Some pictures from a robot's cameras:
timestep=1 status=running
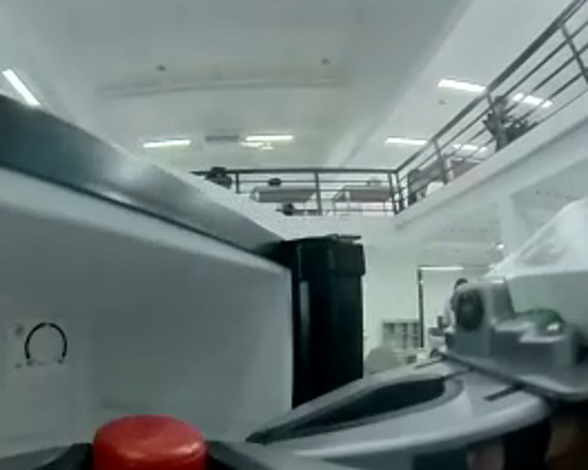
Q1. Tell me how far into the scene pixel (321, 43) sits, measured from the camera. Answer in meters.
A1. ~5.96 m

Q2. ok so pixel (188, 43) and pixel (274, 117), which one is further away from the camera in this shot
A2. pixel (274, 117)

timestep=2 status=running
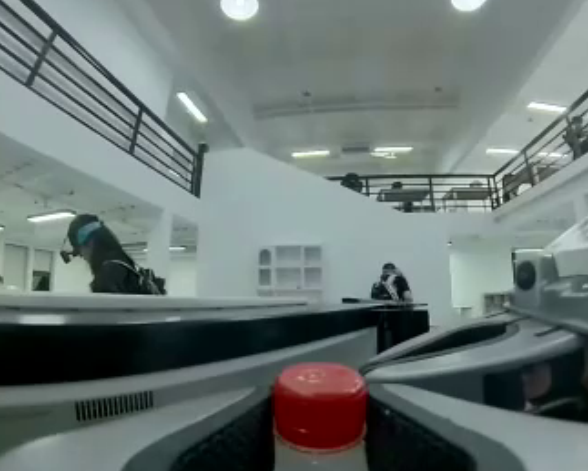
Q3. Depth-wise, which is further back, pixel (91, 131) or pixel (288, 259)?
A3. pixel (288, 259)

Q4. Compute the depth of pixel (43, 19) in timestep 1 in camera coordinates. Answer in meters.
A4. ~3.81 m

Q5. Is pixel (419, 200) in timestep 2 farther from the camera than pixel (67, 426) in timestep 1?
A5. yep

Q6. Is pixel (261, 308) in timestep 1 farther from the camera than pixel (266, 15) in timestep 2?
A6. nope

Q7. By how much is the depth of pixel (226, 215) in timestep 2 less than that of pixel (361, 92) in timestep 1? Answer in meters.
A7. 2.94 m

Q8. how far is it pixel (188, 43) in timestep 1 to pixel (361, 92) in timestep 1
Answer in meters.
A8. ~3.68 m

